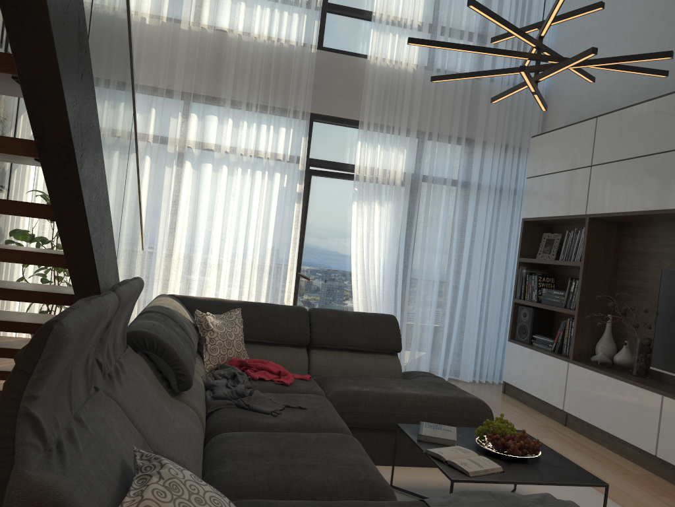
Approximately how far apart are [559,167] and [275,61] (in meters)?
2.74

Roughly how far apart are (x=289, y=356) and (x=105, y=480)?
8.33ft

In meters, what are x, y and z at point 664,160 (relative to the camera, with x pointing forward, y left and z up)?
(3.89, -2.18, 0.62)

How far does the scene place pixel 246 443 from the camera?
224 centimetres

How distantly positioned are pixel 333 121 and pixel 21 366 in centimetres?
499

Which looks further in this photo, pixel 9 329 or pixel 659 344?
pixel 659 344

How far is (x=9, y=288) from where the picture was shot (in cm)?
238

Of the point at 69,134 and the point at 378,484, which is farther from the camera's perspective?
the point at 378,484

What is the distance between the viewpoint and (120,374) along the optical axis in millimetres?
1918

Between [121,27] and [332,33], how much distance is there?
3857 millimetres

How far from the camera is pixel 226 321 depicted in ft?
11.9

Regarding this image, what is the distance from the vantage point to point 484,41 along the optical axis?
596 centimetres

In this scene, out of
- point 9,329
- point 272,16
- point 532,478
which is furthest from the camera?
point 272,16

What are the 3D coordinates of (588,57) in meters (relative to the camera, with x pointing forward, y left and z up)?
(2.28, -0.98, 0.76)

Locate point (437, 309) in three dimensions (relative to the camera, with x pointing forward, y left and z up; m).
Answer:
(5.90, -1.01, -0.57)

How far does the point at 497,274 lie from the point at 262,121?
110 inches

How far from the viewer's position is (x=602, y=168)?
452 centimetres

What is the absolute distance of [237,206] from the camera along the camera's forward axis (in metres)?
5.42

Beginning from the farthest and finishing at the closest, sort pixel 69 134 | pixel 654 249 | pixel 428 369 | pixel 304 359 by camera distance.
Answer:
1. pixel 428 369
2. pixel 654 249
3. pixel 304 359
4. pixel 69 134

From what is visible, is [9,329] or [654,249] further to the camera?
[654,249]

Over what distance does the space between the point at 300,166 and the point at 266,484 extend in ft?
12.9

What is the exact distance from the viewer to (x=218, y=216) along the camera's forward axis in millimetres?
5490

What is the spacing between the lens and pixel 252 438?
2.31 metres
